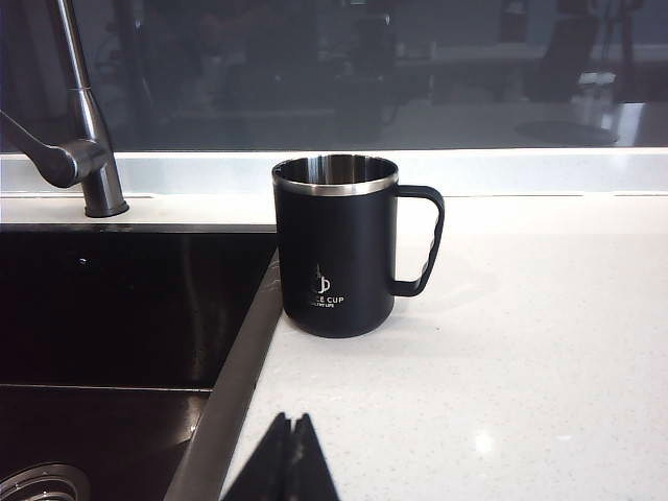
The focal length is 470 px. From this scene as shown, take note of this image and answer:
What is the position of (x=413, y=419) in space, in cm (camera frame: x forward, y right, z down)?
(25.6, 4.0, 9.1)

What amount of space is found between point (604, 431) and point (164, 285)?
429mm

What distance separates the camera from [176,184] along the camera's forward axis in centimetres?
62.0

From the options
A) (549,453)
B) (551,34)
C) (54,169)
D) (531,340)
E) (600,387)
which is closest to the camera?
(549,453)

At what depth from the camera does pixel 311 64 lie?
574 millimetres

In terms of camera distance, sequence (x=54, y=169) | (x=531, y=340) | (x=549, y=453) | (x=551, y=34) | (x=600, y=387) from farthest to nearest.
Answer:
(x=551, y=34)
(x=54, y=169)
(x=531, y=340)
(x=600, y=387)
(x=549, y=453)

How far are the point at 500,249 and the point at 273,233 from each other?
22.4cm

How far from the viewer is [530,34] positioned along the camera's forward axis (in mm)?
551

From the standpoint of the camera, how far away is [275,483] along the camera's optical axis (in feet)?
0.261

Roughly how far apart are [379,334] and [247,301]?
0.223m

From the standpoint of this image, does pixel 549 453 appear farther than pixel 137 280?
No

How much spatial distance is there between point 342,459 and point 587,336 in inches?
7.57

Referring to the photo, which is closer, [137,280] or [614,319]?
[614,319]

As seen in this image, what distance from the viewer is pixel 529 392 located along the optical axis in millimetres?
273

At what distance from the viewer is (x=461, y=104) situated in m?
0.586

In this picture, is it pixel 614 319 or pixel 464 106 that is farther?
pixel 464 106

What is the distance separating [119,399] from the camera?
550 millimetres

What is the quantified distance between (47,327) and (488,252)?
1.619ft

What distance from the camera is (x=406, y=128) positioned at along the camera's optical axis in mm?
601

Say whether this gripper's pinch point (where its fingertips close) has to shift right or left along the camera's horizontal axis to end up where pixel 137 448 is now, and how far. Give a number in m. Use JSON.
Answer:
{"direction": "left", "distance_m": 0.197}

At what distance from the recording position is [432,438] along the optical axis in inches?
9.57

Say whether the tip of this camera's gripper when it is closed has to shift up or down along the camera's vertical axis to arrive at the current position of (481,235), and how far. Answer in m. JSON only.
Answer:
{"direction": "up", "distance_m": 0.051}

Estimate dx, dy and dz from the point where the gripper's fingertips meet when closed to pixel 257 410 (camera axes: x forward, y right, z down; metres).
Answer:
(0.167, -0.037, 0.052)

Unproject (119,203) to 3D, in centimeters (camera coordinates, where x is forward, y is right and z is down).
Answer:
(57.1, -26.4, -5.5)

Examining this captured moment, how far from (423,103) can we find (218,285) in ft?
1.079

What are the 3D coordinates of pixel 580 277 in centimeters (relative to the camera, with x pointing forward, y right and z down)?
(39.8, 20.1, 2.3)

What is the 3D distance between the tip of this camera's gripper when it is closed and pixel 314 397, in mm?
183
